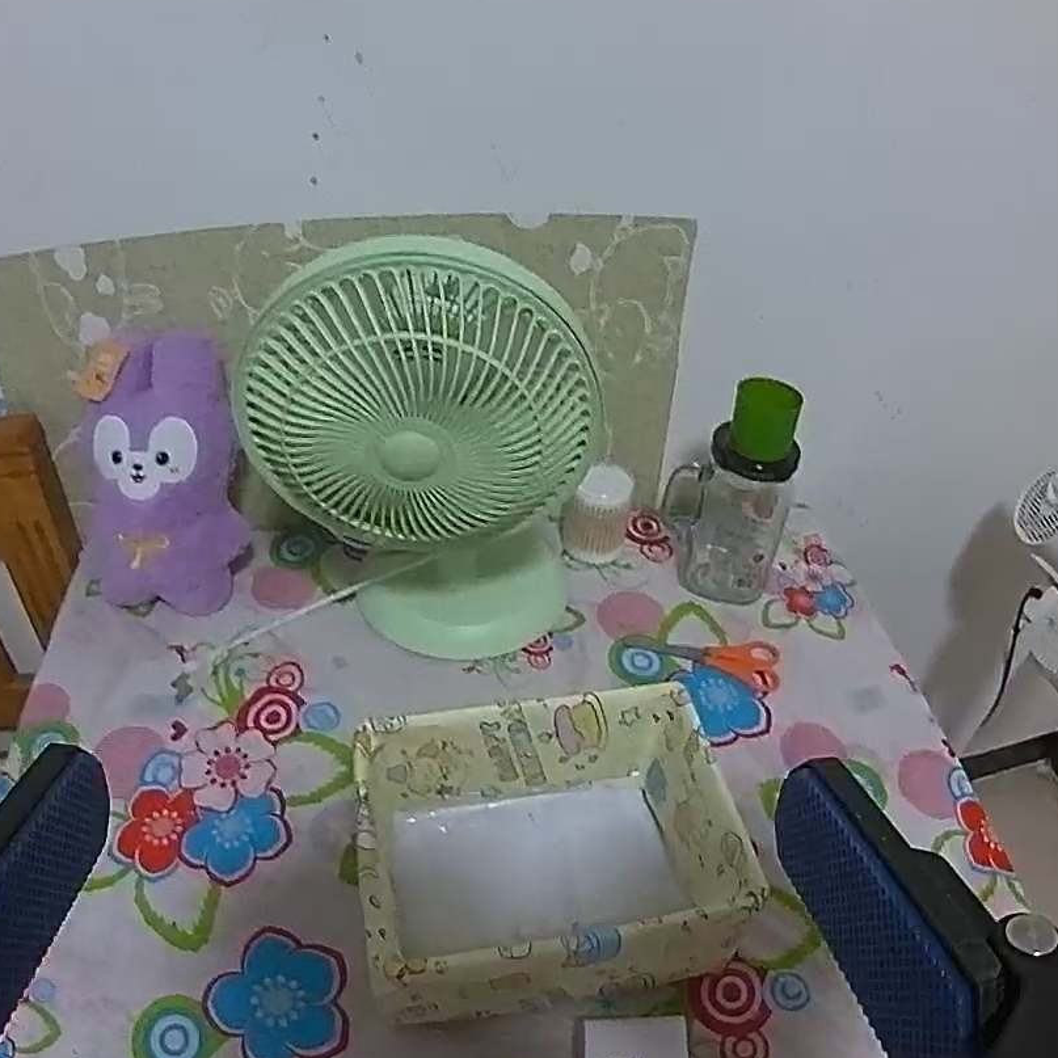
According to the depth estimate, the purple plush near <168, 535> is 604 millimetres from the camera.
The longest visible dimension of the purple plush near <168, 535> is 216 millimetres.
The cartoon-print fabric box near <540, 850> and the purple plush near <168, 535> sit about 361 millimetres from each other.
